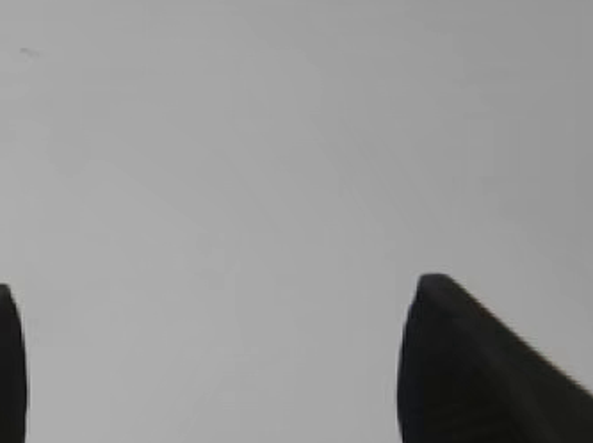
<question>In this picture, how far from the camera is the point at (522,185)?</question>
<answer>Around 0.439 m.</answer>
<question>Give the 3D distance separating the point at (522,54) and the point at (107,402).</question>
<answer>About 0.297 m.</answer>
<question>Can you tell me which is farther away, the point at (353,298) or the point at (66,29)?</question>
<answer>It's the point at (66,29).</answer>
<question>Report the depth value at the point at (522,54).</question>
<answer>Somewhere near 0.494 m.</answer>
